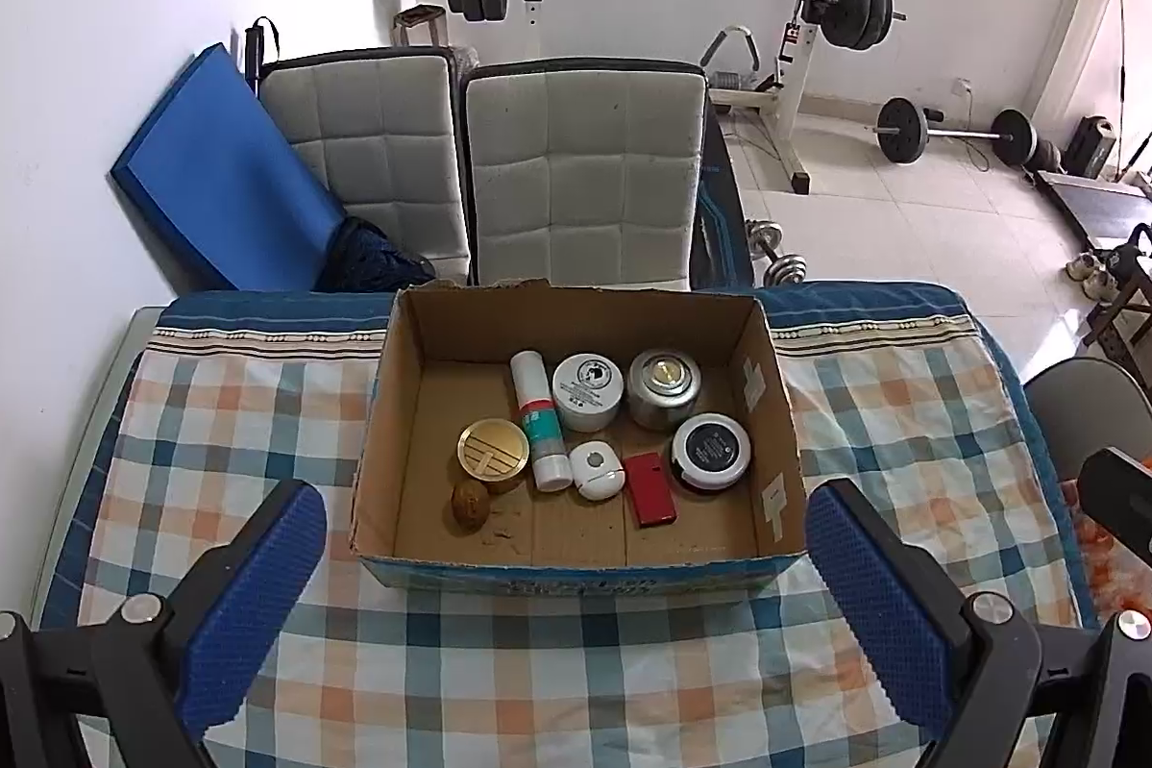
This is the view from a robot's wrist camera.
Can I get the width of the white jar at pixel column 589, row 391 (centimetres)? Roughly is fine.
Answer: Around 7 cm across.
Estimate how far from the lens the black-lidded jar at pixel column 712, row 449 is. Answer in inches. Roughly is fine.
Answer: Around 20 in.
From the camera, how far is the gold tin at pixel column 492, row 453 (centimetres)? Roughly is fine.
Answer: I'd estimate 50 cm.
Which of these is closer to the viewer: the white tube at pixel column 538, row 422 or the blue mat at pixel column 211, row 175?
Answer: That would be the white tube.
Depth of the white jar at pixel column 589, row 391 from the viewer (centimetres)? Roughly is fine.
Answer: Its depth is about 54 cm.
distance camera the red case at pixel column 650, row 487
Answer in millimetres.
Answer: Roughly 507 mm.
